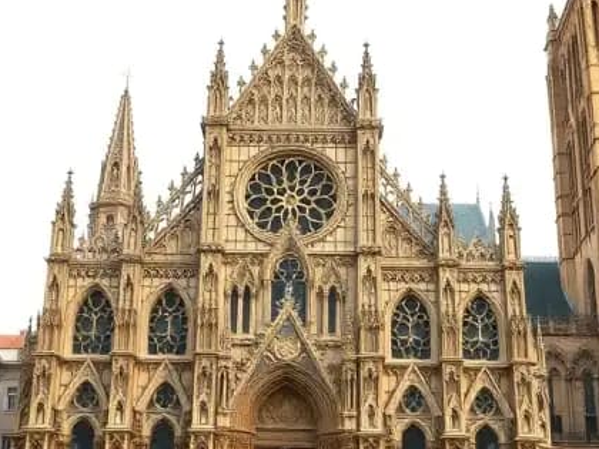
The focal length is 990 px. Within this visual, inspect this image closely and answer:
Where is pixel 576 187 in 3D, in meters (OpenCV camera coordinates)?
(16.63, -2.23, 59.46)

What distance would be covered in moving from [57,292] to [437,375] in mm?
15968

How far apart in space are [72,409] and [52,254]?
6595mm

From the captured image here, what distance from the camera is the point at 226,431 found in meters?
38.6

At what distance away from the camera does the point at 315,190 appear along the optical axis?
43349 millimetres

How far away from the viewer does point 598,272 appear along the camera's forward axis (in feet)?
171

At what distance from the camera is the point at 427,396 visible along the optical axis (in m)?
39.8

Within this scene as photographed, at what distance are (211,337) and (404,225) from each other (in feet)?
31.6

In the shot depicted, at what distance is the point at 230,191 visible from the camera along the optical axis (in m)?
42.9

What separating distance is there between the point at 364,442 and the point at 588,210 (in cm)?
2394

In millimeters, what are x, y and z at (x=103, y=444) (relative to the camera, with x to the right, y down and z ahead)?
(-7664, 8574, 38510)

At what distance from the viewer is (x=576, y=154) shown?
58944mm

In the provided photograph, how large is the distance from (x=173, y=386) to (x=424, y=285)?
11.2m

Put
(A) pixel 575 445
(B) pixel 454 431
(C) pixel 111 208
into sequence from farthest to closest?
1. (C) pixel 111 208
2. (A) pixel 575 445
3. (B) pixel 454 431

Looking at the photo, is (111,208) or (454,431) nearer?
(454,431)

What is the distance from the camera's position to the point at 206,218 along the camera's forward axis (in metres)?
41.7

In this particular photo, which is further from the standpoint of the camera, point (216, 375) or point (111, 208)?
point (111, 208)

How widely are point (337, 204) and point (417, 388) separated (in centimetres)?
860

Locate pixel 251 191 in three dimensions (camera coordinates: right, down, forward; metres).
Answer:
(-2.11, -1.45, 43.25)

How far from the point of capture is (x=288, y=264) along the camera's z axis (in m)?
41.8

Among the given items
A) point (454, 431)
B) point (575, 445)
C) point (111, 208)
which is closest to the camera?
point (454, 431)

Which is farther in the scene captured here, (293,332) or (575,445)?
(575,445)

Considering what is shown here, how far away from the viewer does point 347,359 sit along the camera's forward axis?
39755 millimetres
